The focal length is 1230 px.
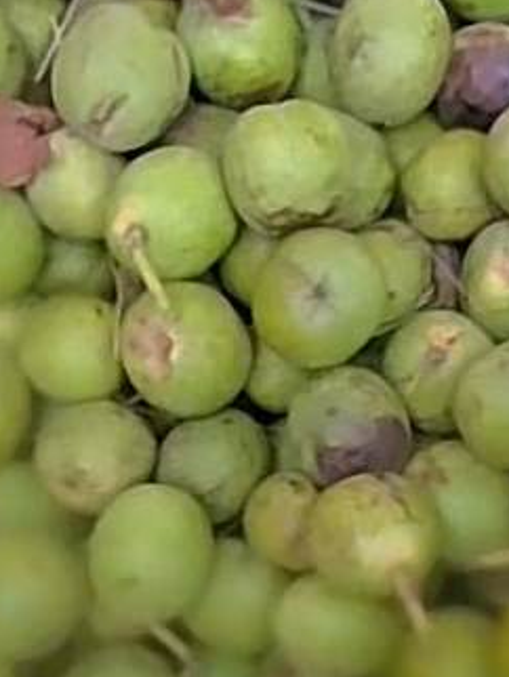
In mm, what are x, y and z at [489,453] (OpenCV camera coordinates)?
(80, 39, 412)

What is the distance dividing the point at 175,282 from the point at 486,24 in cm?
15.6

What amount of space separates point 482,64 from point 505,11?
0.025m

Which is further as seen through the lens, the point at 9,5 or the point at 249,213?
the point at 9,5

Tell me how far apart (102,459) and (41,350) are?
50mm

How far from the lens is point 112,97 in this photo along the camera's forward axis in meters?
0.441

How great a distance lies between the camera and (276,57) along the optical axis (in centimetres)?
47.0

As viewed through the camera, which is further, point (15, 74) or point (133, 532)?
point (15, 74)

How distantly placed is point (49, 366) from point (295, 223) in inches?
4.11

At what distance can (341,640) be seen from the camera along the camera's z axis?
16.12 inches

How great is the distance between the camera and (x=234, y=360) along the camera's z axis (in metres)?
0.441

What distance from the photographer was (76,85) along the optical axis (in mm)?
444

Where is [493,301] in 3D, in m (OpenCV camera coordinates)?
(0.087, -0.013, 0.444)

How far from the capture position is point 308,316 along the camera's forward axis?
42.1cm

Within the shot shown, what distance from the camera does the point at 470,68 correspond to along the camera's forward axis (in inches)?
18.37

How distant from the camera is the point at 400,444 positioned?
0.432 meters

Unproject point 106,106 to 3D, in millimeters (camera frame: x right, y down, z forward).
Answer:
(-51, -80, 442)

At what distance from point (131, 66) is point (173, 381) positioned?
0.109 meters

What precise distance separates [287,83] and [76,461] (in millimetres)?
164

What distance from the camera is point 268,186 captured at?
0.421 metres

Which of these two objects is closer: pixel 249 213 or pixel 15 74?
pixel 249 213
